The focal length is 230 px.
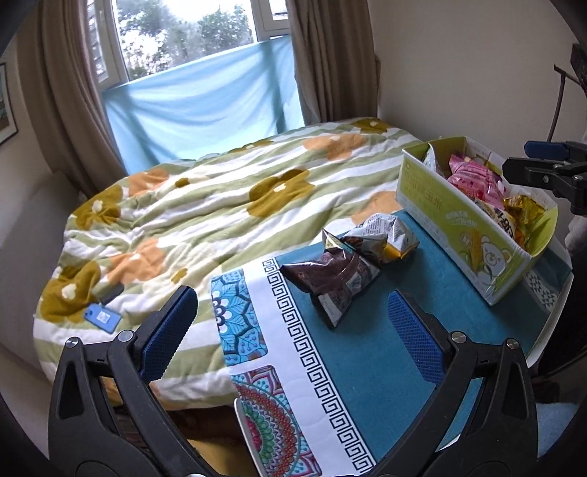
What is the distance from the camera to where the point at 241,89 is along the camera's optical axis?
122.4 cm

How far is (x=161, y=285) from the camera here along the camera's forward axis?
2.106 feet

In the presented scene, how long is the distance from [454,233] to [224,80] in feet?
4.673

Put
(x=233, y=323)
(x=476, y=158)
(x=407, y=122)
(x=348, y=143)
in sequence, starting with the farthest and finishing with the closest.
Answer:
(x=407, y=122) → (x=348, y=143) → (x=476, y=158) → (x=233, y=323)

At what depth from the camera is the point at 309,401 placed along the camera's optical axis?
0.761 feet

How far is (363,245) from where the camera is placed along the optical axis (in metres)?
0.347

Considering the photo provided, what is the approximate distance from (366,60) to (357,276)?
4.857ft

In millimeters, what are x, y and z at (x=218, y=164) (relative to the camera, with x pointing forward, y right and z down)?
(1077, -380, -305)

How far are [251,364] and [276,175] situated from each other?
76.6 cm

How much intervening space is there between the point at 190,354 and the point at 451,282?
0.625m

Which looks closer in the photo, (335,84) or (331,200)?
(331,200)

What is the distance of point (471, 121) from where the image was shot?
729mm

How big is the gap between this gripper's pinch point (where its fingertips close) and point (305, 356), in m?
0.215

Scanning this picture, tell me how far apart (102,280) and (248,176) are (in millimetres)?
751

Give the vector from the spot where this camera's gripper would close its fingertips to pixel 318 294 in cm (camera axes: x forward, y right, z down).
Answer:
(17.6, 3.5, 6.3)

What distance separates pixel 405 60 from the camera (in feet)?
3.014

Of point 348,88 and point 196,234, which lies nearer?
point 196,234

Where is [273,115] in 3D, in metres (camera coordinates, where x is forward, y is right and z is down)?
(1.408, -0.132, -0.745)

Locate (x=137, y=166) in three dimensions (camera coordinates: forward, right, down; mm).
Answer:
(1230, -1056, -395)

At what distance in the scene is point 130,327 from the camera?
52.4cm

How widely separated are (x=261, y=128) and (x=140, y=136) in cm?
82.2

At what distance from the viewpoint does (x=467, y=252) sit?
29.3cm

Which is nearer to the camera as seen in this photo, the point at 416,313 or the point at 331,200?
the point at 416,313

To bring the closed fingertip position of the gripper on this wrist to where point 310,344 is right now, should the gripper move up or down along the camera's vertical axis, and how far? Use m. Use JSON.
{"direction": "down", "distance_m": 0.139}

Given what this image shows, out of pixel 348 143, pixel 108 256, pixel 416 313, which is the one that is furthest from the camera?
pixel 348 143

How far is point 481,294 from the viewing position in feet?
0.896

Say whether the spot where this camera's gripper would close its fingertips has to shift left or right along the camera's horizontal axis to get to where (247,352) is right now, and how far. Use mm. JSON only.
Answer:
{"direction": "left", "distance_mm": 69}
